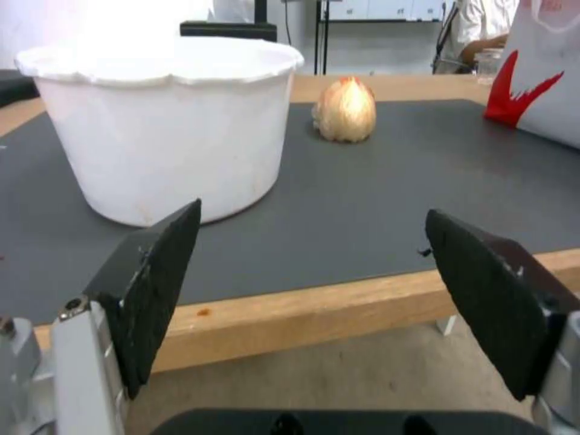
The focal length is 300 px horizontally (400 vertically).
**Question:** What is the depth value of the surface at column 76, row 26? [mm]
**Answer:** 652 mm

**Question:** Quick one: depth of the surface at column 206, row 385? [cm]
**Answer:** 104 cm

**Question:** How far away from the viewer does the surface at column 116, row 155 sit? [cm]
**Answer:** 21 cm

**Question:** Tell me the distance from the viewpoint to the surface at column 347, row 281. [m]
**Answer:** 0.22 m

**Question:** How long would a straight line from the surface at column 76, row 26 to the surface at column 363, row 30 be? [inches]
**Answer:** 108 in

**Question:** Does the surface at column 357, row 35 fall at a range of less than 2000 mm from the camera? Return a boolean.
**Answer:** False

